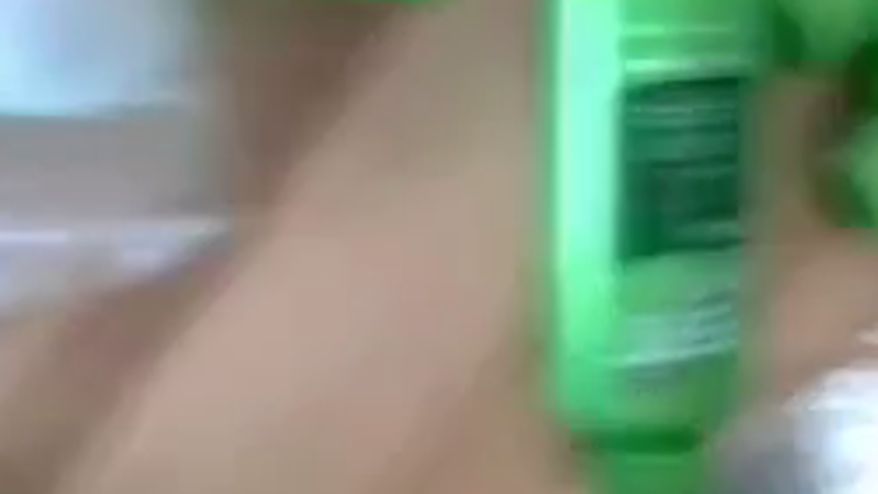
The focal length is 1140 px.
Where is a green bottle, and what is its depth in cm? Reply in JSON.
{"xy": [659, 36], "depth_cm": 17.4}
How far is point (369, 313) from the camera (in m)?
0.19
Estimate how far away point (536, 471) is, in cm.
21.9
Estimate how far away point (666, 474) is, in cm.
21.2
